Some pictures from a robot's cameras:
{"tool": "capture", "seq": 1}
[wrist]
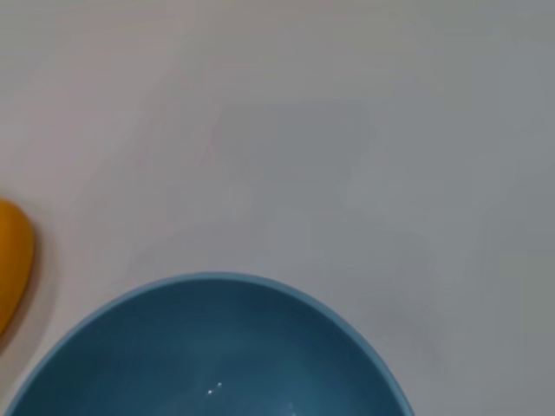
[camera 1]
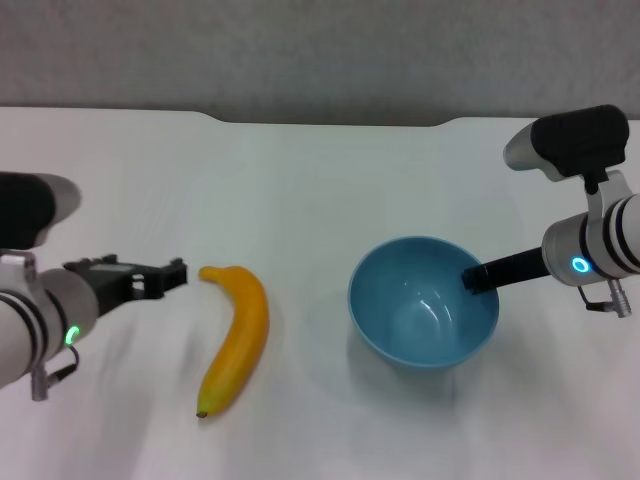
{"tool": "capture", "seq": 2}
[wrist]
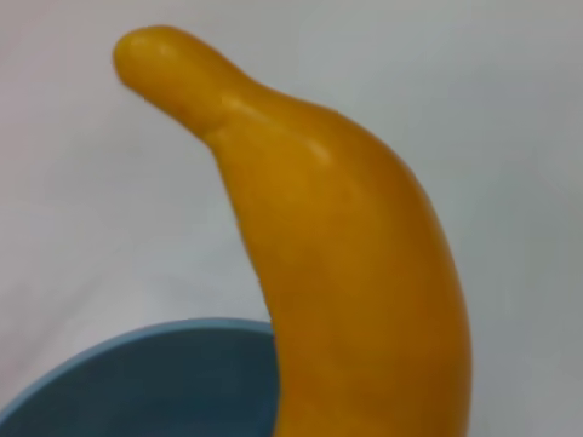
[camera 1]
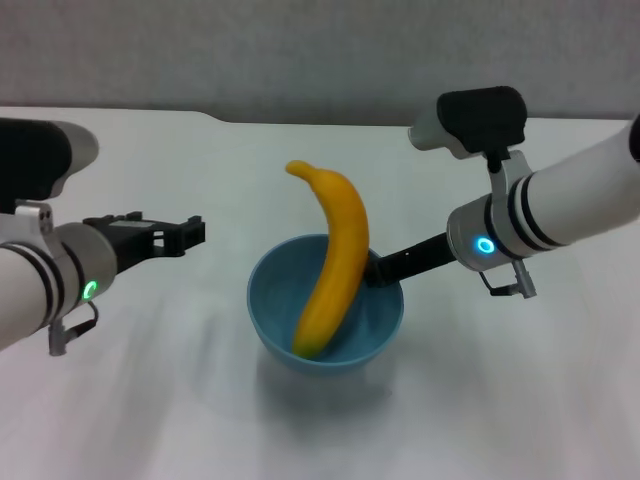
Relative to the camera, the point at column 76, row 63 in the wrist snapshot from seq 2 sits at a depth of 51.5 centimeters.
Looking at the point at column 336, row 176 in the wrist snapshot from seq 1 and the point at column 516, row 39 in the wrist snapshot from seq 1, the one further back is the point at column 516, row 39 in the wrist snapshot from seq 1.
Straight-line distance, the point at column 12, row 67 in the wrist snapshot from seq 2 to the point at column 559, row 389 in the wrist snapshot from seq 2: 43.0 centimeters.
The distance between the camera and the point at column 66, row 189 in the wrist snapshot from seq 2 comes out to 44.2 centimeters.
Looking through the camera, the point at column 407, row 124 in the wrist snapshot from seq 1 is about 36.3 centimeters away.
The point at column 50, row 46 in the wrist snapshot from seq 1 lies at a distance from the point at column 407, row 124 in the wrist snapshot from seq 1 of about 31.6 centimeters.
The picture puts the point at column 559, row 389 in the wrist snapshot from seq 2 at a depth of 29.0 centimeters.
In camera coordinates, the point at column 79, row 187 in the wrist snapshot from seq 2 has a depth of 44.1 centimeters.
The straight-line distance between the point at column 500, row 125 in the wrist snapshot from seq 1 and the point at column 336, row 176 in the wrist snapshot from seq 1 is 11.6 centimeters.
